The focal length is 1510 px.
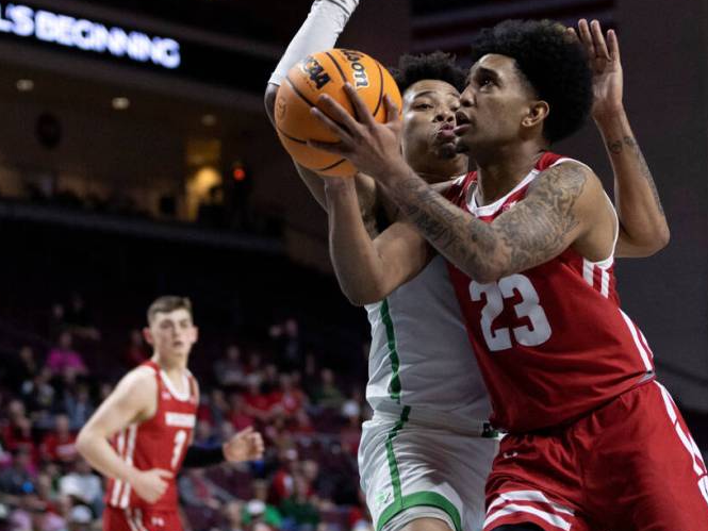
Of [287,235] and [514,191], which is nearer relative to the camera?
[514,191]

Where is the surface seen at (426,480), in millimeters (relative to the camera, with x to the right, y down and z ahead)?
(214, 637, 4495)

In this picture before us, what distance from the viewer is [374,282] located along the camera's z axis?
4066mm

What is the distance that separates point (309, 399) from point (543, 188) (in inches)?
699

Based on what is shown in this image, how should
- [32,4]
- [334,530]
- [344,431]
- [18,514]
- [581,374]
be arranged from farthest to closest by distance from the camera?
[32,4], [344,431], [334,530], [18,514], [581,374]

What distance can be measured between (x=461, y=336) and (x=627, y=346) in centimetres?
59

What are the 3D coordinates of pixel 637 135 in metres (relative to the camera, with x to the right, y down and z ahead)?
(5.00, -2.30, 26.81)

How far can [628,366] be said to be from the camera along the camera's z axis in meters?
4.14

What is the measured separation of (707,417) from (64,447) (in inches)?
573

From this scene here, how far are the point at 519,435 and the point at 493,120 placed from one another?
34.5 inches

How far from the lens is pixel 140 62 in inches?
1051

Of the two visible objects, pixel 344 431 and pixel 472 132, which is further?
pixel 344 431

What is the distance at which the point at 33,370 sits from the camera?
18163 mm

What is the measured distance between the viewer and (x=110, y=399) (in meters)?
8.22

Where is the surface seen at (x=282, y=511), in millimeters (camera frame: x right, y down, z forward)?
(-750, 2583, 15896)

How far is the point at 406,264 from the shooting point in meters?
4.24

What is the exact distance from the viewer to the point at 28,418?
16.4 meters

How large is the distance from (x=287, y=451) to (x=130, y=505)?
960cm

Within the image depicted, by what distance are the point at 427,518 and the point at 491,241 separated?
3.15 feet

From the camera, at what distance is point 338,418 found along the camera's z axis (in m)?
20.9

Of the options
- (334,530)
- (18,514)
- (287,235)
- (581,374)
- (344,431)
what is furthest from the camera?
(287,235)

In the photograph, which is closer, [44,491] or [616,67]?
[616,67]

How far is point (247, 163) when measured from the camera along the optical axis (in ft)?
105
